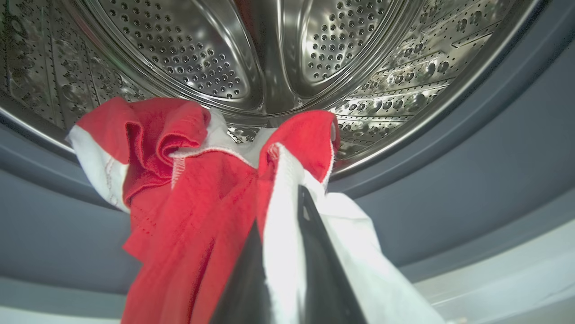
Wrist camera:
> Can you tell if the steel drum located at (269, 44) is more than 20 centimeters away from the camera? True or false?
True
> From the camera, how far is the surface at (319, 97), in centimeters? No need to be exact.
I'd say 40 centimeters.
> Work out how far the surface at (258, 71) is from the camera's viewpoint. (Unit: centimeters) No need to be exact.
Its depth is about 38 centimeters.
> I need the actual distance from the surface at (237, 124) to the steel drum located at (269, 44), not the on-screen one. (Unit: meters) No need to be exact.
It's about 0.14 meters.
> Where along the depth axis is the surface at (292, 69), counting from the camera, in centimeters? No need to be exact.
It's roughly 37 centimeters from the lens.
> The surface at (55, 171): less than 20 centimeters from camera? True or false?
True
